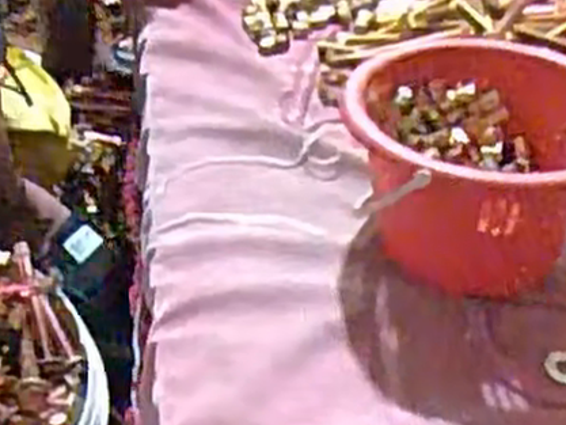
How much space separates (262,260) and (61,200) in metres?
0.398

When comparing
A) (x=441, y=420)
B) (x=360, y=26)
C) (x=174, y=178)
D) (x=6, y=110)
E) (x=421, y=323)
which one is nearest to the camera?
(x=441, y=420)

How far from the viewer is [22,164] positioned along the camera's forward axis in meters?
0.993

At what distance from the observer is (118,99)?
3.734 feet

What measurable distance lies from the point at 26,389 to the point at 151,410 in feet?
0.374

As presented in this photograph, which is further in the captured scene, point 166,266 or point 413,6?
point 413,6

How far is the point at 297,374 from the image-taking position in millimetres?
611

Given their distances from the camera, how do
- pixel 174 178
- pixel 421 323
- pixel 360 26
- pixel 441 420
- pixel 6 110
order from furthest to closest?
pixel 6 110
pixel 360 26
pixel 174 178
pixel 421 323
pixel 441 420

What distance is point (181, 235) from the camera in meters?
0.688

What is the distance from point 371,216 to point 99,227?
415 mm

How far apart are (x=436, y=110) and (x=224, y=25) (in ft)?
0.763

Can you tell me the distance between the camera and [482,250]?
67.9cm

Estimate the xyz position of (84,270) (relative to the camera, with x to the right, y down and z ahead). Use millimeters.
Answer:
(-203, 60, 1040)

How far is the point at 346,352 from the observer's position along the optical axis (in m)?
0.628

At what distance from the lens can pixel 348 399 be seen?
598 millimetres

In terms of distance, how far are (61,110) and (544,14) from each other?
1.539 ft

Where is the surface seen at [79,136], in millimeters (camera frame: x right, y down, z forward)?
(-209, -78, 1040)

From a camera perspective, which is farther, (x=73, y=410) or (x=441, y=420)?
(x=73, y=410)

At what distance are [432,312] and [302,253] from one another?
94 millimetres

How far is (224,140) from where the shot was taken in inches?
29.93

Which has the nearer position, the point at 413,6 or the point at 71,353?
the point at 71,353

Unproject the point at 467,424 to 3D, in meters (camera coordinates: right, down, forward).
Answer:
(0.104, 0.119, 0.586)

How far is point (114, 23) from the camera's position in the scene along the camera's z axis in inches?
59.00
